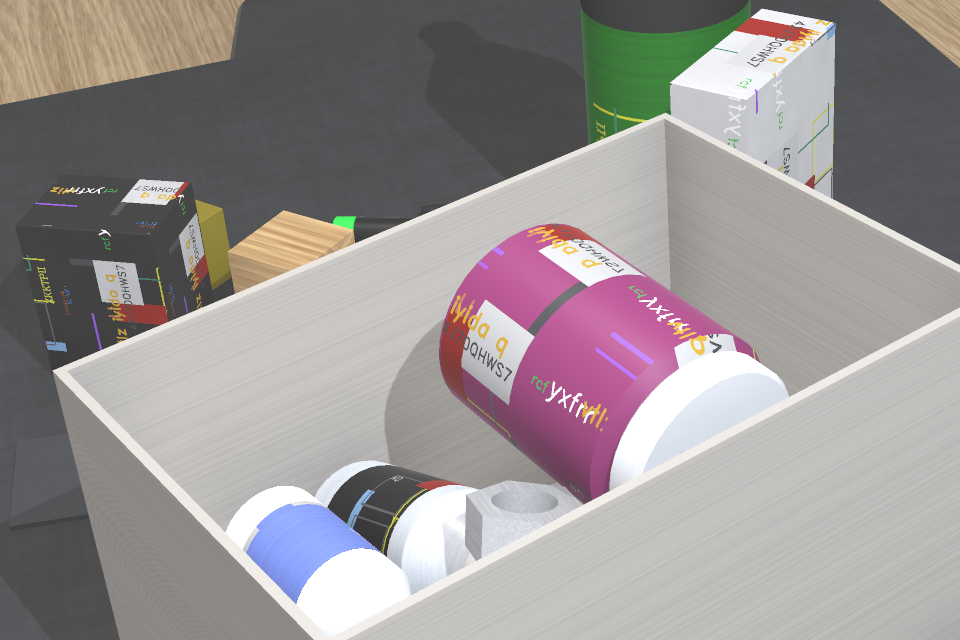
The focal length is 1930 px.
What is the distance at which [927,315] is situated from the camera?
758mm

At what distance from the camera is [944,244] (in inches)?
42.07

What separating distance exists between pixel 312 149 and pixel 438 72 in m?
0.125

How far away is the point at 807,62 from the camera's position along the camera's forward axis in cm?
90.9

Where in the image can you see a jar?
(593, 361)

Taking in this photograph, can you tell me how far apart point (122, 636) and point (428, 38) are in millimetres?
653

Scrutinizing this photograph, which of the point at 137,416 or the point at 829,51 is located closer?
the point at 137,416

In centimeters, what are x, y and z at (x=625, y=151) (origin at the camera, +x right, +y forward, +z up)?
(6.4, 85.2, 7.4)

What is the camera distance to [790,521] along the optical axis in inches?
27.55

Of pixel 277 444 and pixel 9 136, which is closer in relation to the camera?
pixel 277 444

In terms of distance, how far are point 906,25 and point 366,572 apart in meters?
0.735

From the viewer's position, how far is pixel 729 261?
2.813 feet

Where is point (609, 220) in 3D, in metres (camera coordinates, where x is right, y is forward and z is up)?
(0.058, 0.864, 0.045)

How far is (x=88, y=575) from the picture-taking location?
0.892 m

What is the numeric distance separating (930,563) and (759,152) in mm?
219

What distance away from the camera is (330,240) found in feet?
3.390

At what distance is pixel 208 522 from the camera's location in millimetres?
644
